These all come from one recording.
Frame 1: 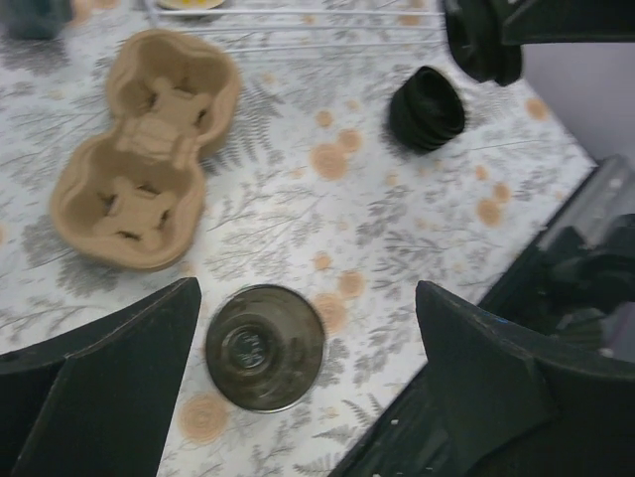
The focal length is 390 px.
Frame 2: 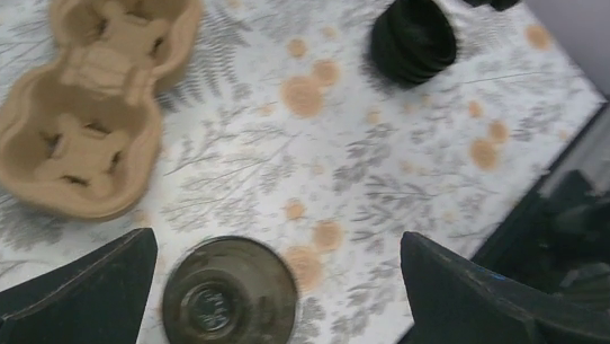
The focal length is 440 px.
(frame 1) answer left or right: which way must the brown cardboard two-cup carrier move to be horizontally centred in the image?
Right.
